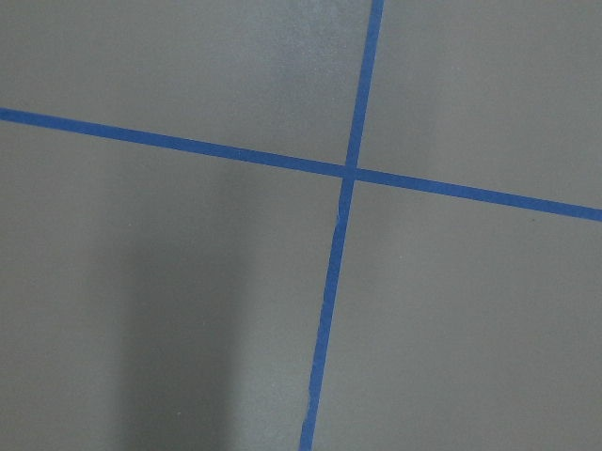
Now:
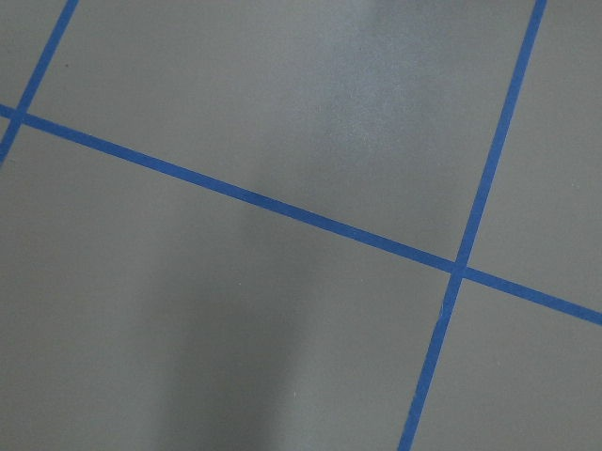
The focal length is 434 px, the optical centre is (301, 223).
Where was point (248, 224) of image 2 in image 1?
[128, 162]
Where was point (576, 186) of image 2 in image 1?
[456, 70]
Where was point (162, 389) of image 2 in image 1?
[70, 341]
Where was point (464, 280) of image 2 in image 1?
[355, 182]
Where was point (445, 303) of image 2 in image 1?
[340, 207]
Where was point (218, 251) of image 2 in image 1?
[102, 195]
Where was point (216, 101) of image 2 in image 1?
[72, 38]
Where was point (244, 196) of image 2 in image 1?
[119, 134]
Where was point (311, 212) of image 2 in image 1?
[192, 139]
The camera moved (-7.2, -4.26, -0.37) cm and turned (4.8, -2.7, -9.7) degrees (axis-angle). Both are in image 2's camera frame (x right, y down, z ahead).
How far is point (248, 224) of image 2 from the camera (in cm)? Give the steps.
Match in image 1: (128, 162)
Lens distortion: small
Corrected for the turn = (128, 162) rotated by (-4.8, 2.7, 9.7) degrees = (162, 174)
Shift in x = 162 - 248 = -86 px
Pixels from centre = 162 - 301 = -139 px
Depth = (focal length · move right - pixels from centre · move ahead) / shift = (434 · (-7.2) - (-139) · (-0.37)) / (-86) = (-3124.8 - 51.43) / (-86) = -3176.23 / (-86) = 36.9 cm
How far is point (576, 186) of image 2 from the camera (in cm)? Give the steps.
Match in image 1: (456, 70)
Lens distortion: small
Corrected for the turn = (456, 70) rotated by (-4.8, 2.7, 9.7) degrees = (496, 137)
Shift in x = 496 - 576 = -80 px
Pixels from centre = 496 - 301 = 195 px
Depth = (focal length · move right - pixels from centre · move ahead) / shift = (434 · (-7.2) - 195 · (-0.37)) / (-80) = (-3124.8 - (-72.15)) / (-80) = -3052.65 / (-80) = 38.2 cm
